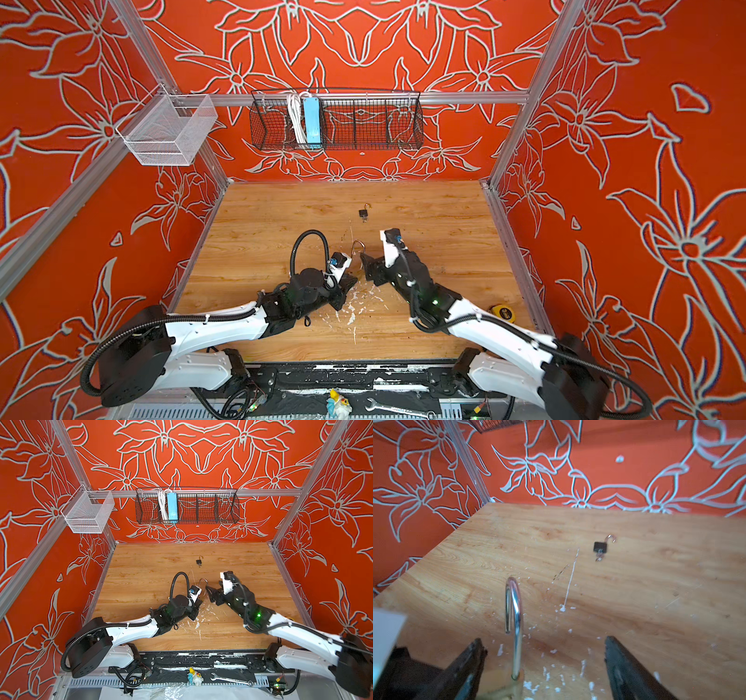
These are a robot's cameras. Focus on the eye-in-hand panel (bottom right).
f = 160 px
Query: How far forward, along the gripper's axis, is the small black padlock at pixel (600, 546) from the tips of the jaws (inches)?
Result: Around 12.2 inches.
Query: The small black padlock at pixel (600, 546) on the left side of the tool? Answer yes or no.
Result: No.
